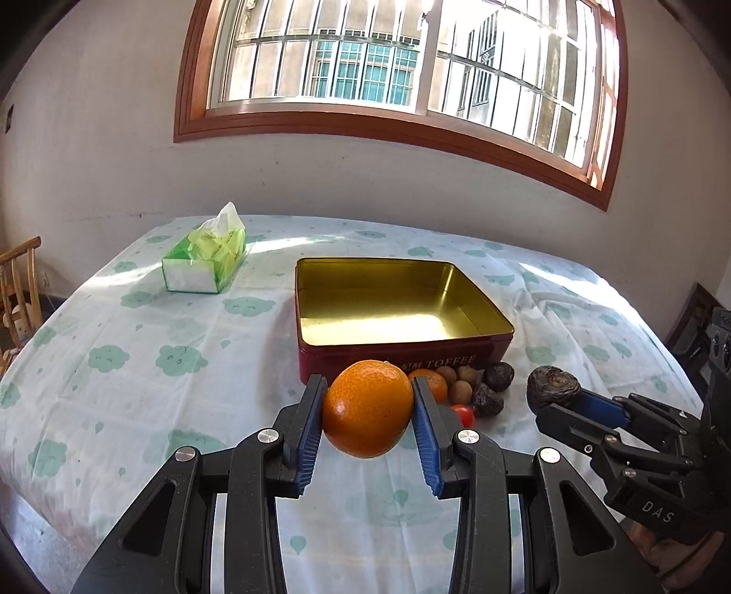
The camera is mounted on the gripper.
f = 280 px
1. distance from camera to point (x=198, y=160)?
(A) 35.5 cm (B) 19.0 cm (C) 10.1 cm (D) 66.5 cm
D
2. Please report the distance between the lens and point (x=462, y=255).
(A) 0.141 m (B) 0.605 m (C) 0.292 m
B
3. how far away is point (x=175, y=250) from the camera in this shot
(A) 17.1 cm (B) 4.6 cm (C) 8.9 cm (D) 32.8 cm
D
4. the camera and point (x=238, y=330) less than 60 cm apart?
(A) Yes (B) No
A
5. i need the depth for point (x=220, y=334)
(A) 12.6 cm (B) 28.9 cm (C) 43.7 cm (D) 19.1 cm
B
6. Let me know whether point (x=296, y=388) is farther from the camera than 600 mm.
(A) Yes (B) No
B
